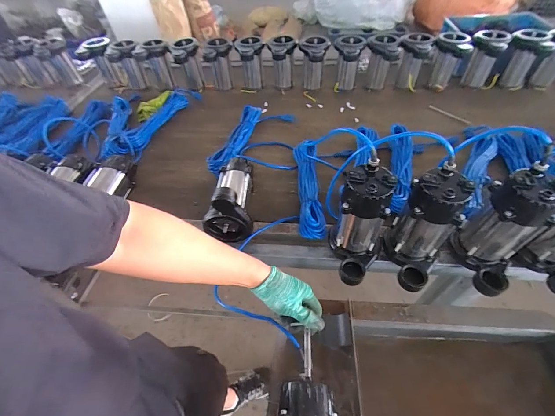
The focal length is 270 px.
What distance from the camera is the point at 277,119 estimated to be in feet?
3.47

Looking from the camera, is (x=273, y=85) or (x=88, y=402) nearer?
(x=88, y=402)

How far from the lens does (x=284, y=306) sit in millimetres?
461

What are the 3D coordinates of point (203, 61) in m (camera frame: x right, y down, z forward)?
(-0.326, -0.647, 1.201)

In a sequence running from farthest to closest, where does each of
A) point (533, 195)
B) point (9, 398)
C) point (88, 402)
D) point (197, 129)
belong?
point (197, 129) > point (533, 195) > point (88, 402) > point (9, 398)

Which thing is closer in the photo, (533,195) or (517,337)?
(533,195)

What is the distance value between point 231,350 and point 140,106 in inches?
46.30

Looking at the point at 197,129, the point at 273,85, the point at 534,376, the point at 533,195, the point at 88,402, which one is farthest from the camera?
the point at 273,85

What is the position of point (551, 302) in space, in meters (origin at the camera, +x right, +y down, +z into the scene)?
(1.250, 0.430, 1.238)

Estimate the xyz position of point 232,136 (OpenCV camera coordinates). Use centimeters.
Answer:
(-15.7, -25.0, 95.7)

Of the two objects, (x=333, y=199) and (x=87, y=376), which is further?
(x=333, y=199)

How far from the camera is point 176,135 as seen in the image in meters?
1.07

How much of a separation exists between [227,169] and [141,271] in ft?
1.43

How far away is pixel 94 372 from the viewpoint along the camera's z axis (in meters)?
0.26

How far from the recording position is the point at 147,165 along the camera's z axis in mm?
932

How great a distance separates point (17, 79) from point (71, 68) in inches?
13.00

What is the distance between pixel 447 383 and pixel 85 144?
135.7cm

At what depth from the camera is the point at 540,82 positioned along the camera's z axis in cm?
114.1

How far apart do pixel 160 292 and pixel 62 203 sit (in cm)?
135.9

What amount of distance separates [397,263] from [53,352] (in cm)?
62.3

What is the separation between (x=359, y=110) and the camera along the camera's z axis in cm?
105.9

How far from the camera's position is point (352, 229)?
60.5 cm

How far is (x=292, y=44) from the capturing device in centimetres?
111.4
